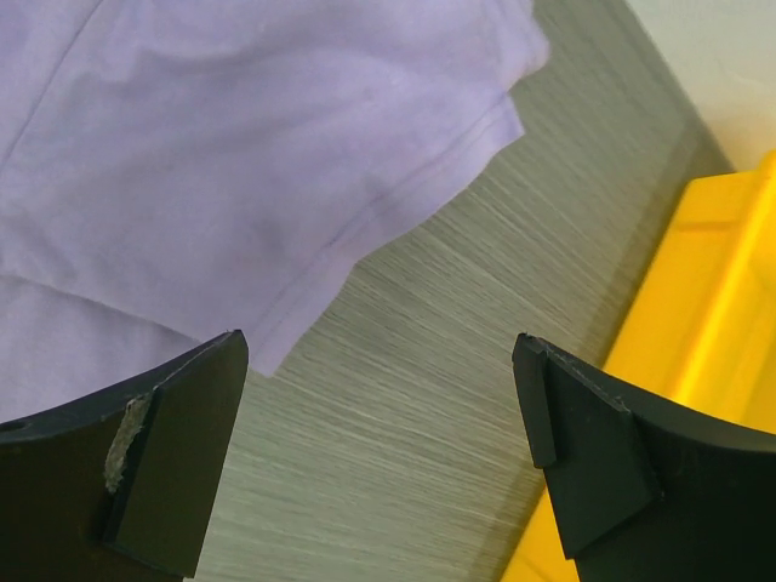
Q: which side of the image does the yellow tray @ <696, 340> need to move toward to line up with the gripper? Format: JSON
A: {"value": "left"}
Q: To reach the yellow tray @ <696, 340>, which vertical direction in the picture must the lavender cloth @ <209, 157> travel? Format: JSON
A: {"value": "down"}
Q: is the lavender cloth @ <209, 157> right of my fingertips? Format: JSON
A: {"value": false}
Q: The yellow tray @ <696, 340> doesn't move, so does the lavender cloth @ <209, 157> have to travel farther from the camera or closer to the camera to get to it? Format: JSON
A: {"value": "farther"}
